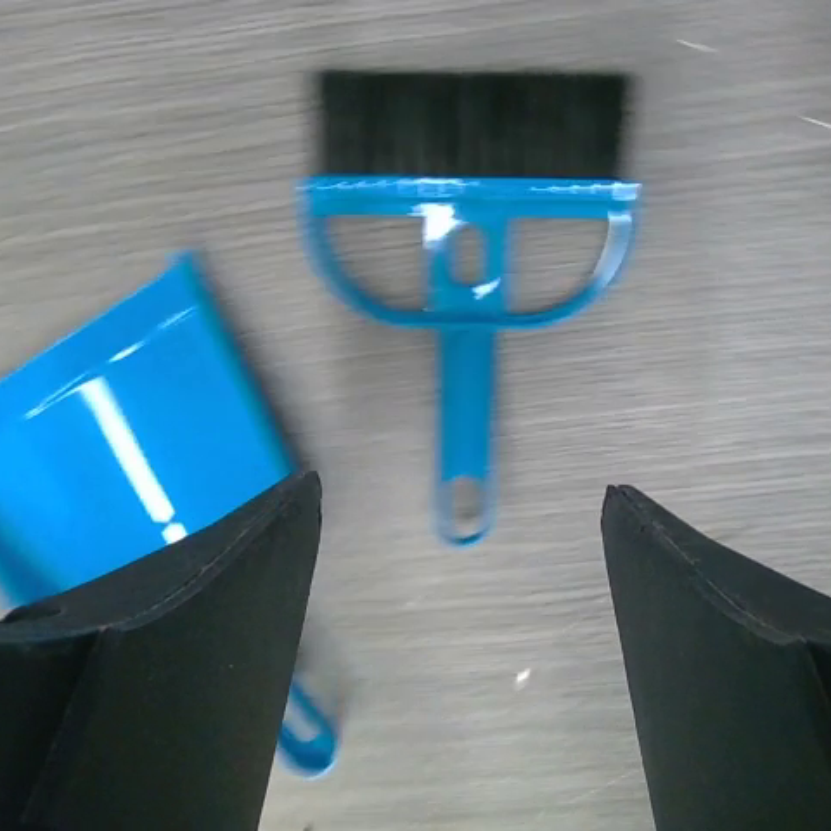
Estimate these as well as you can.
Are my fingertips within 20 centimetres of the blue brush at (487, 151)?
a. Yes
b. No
a
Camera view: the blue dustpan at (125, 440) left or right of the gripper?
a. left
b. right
a
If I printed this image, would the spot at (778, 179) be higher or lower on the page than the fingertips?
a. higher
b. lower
a
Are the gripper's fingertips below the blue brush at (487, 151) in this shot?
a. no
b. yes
b
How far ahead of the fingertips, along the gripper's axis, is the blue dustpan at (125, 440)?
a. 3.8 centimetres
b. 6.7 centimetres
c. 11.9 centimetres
b
